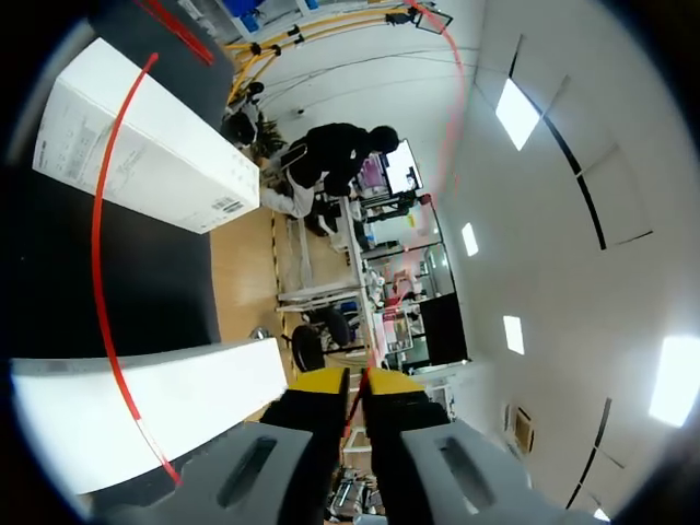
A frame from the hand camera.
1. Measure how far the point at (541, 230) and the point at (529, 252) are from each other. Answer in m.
0.42
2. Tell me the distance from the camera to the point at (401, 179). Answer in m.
2.18
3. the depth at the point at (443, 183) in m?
4.89
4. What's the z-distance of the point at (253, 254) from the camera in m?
1.66
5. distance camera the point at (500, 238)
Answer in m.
2.96
